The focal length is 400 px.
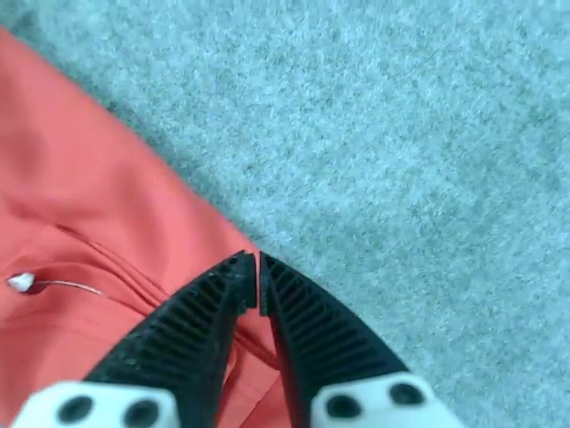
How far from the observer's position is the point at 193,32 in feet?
0.519

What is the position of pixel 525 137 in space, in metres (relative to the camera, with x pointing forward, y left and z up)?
(0.186, -0.113, 0.032)

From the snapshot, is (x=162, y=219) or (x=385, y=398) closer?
(x=385, y=398)

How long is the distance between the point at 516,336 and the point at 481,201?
0.250ft

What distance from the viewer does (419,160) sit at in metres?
0.182

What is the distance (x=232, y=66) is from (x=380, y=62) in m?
0.062

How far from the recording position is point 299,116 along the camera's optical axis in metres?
0.170

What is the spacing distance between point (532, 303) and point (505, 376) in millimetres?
42

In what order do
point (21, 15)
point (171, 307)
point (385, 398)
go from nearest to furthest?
point (385, 398) < point (171, 307) < point (21, 15)

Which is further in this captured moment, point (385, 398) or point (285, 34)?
point (285, 34)

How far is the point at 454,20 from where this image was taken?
0.562 ft

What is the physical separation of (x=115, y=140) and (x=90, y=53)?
36 mm

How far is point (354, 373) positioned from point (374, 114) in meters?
0.120

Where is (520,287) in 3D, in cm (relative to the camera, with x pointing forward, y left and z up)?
(20.2, -12.0, -3.9)

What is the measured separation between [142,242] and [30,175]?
0.154ft

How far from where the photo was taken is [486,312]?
0.203 m

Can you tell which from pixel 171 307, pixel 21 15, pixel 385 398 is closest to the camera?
pixel 385 398

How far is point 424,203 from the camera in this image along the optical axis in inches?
7.33

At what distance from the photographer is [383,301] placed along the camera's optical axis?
19.4 centimetres

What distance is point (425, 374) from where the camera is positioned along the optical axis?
0.673 ft

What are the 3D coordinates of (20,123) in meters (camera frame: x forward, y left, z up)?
(0.149, 0.095, 0.031)

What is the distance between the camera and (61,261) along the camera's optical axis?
15.9 cm
